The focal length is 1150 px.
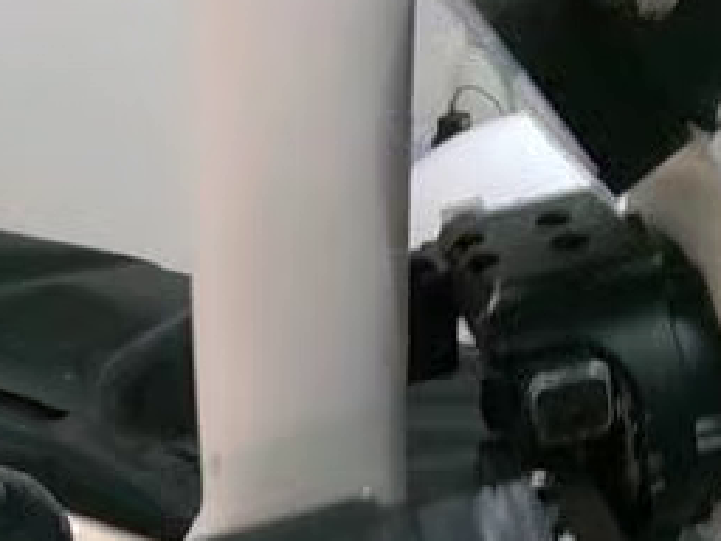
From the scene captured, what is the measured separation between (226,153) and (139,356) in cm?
6.6

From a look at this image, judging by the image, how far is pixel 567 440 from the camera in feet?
0.532

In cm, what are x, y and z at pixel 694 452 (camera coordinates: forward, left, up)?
(16.2, -4.7, -2.6)

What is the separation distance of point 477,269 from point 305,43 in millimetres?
50

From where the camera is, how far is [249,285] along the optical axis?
15.9 centimetres

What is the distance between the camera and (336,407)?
0.166m

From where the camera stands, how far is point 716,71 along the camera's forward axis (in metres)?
0.149

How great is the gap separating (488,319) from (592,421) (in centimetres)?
2.3

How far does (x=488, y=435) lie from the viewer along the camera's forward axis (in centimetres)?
17.8

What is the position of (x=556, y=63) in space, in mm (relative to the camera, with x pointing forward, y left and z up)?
(150, -24, 26)

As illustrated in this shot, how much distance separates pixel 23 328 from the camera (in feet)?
1.214

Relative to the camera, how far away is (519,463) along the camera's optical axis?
168 mm

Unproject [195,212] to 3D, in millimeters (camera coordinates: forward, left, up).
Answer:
(161, 23, 8)

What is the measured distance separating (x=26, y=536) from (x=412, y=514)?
6.4 cm

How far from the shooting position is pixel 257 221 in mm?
156

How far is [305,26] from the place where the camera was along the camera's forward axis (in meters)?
0.150
